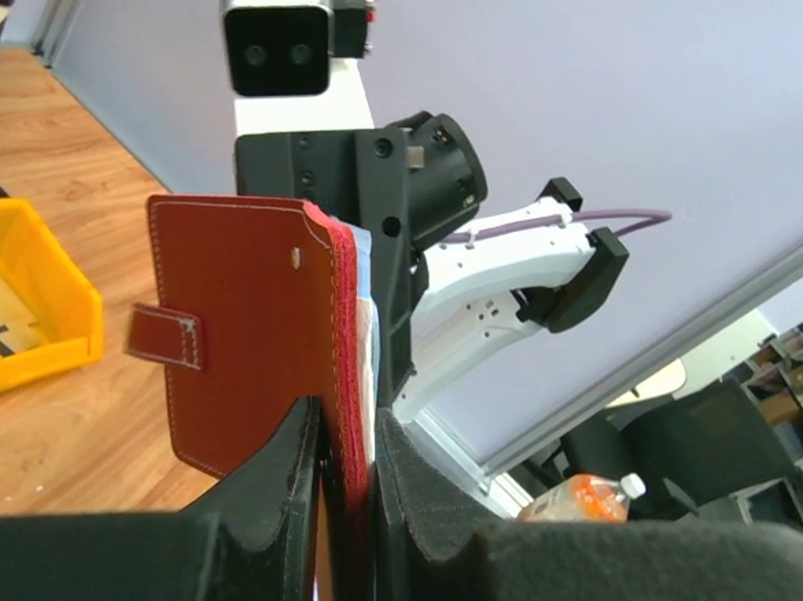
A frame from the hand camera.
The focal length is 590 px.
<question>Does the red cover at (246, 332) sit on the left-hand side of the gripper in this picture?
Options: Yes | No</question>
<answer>Yes</answer>
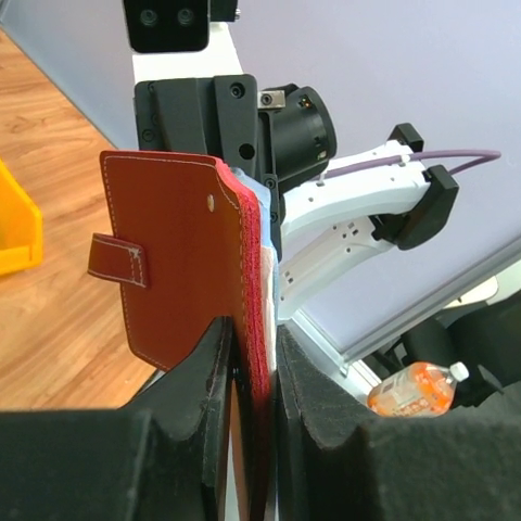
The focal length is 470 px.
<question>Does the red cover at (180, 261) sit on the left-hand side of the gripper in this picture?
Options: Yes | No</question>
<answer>Yes</answer>
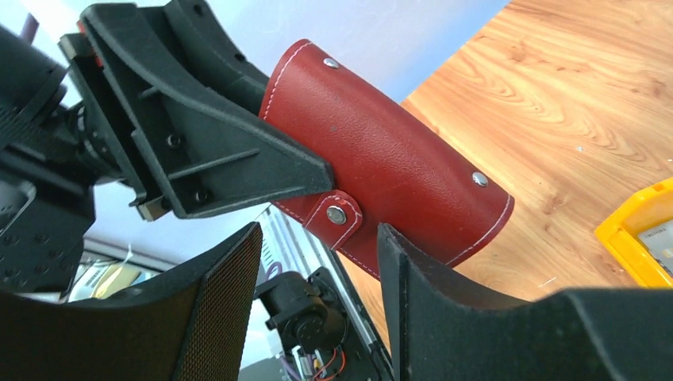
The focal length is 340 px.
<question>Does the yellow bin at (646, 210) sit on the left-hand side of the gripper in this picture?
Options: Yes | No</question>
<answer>No</answer>
